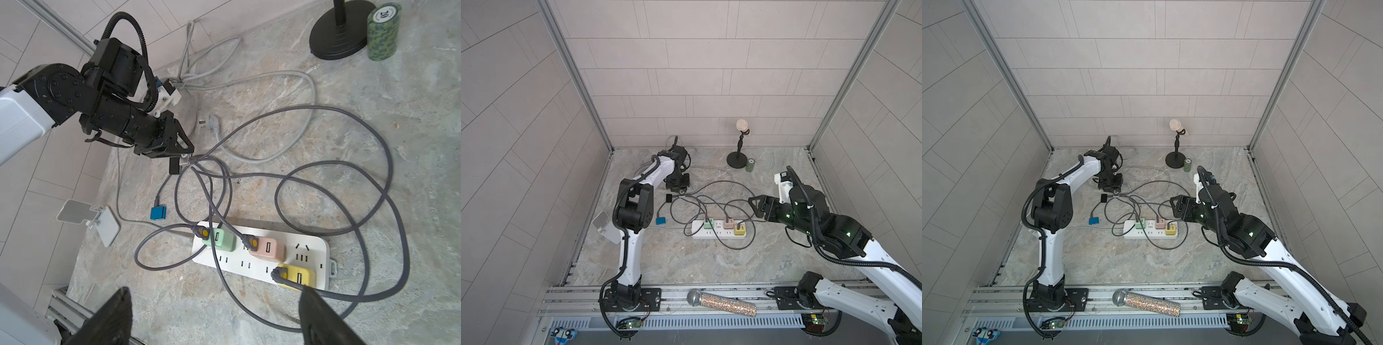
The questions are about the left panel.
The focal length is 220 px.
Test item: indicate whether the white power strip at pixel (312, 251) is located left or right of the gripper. right
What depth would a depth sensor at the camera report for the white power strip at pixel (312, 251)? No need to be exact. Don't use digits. thirty-one centimetres
